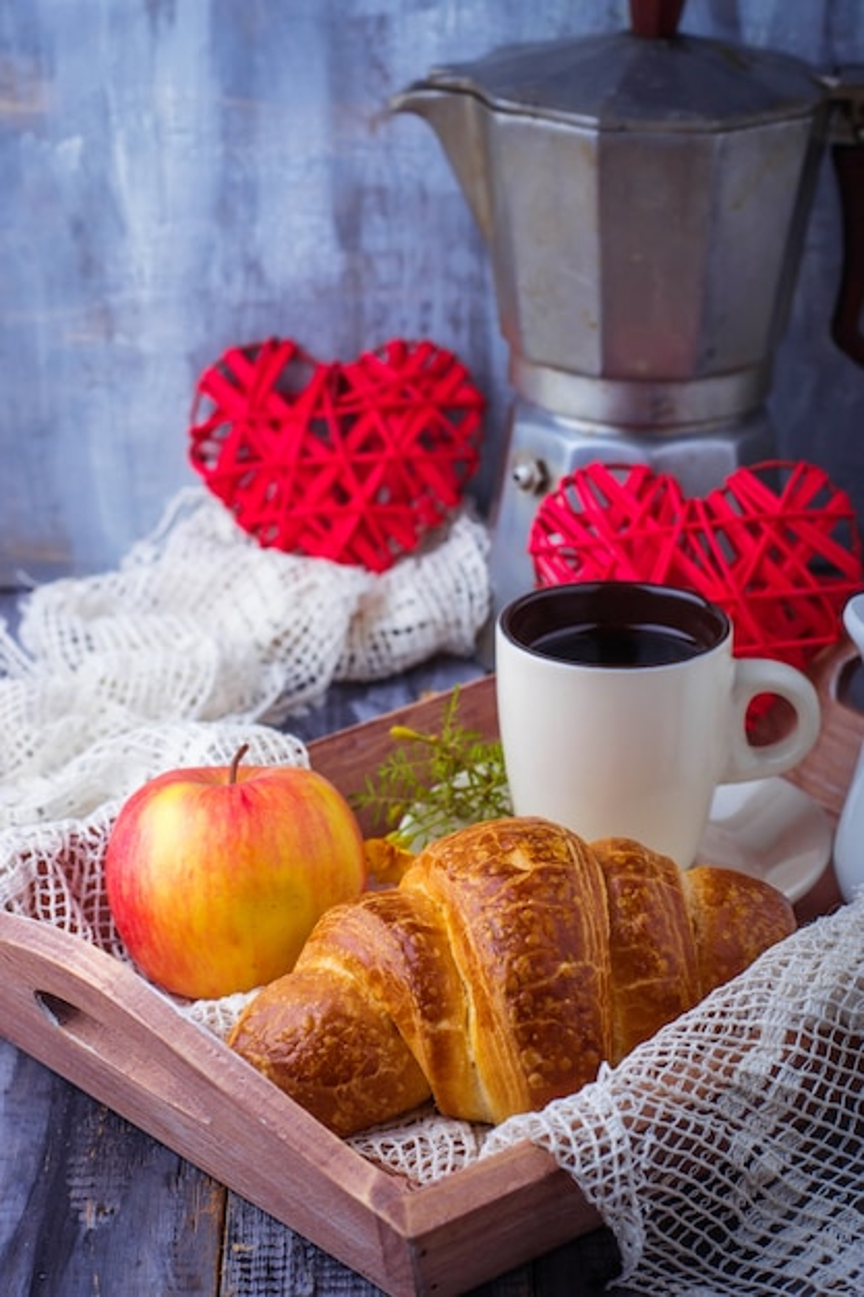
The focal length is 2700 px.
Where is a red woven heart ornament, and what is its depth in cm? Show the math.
Pixel: (338, 446)
Opposite edges: (191, 440), (477, 452)
Apparent size = √((477 - 191)² + (452 - 440)²) = 286 px
True size ≈ 10.6 cm
Depth = focal length × true size / apparent size = 2700 × 10.6 / 286 = 100.1 cm
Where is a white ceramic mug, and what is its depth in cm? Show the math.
Pixel: (632, 711)
Opposite edges: (496, 670), (802, 757)
Apparent size = √((802 - 496)² + (757 - 670)²) = 318 px
True size ≈ 8.8 cm
Depth = focal length × true size / apparent size = 2700 × 8.8 / 318 = 74.7 cm
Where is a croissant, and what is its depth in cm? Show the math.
Pixel: (500, 974)
Opposite edges: (239, 1053), (778, 891)
Apparent size = √((778 - 239)² + (1053 - 891)²) = 563 px
True size ≈ 13.8 cm
Depth = focal length × true size / apparent size = 2700 × 13.8 / 563 = 66.2 cm
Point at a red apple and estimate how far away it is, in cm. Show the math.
Pixel: (228, 873)
Opposite edges: (121, 935), (349, 806)
Apparent size = √((349 - 121)² + (935 - 806)²) = 262 px
True size ≈ 7.0 cm
Depth = focal length × true size / apparent size = 2700 × 7.0 / 262 = 72.1 cm
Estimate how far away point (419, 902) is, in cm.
67.9
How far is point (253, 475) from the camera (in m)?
0.999
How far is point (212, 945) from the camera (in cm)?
71.7
